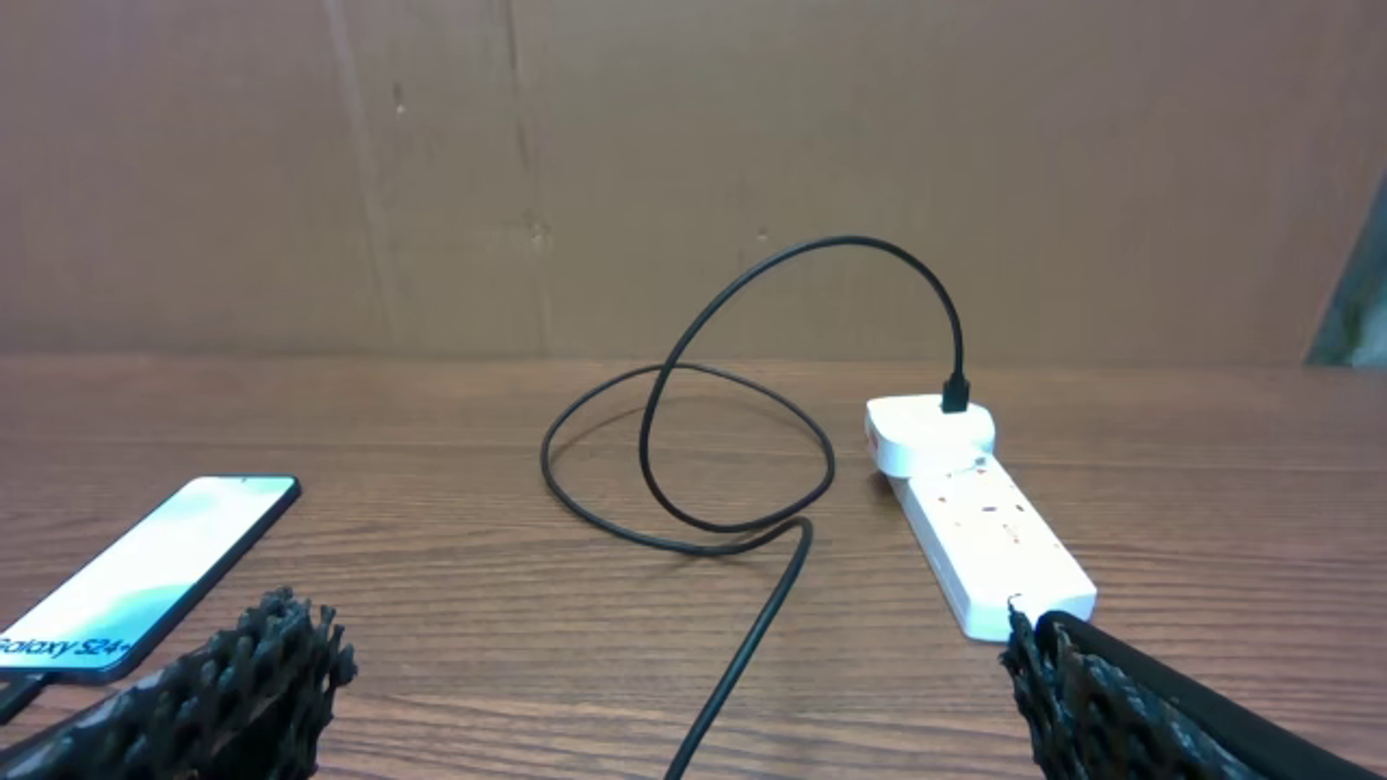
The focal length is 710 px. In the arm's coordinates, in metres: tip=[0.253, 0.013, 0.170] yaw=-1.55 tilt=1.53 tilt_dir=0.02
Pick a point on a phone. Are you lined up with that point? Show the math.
Phone: pixel (83, 638)
Spot straight below the gripper: below the picture
Offset right in the picture ~ -0.293 m
Offset up in the picture ~ 0.173 m
Picture right, in the arm's axes = (cos(yaw), sin(yaw)) = (cos(-1.55), sin(-1.55)) = (0.021, -1.000)
Picture up, in the arm's axes = (-sin(yaw), cos(yaw)) = (1.000, 0.021)
Move = offset right * picture right + offset up * picture up = -0.293 * (0.021, -1.000) + 0.173 * (1.000, 0.021) = (0.167, 0.297) m
New position = tip + move = (0.253, 0.013) + (0.167, 0.297) = (0.420, 0.310) m
Distance to move = sqrt(0.167**2 + 0.297**2) = 0.341 m
Lined up (within 0.02 m)? 0.341 >= 0.02, so no
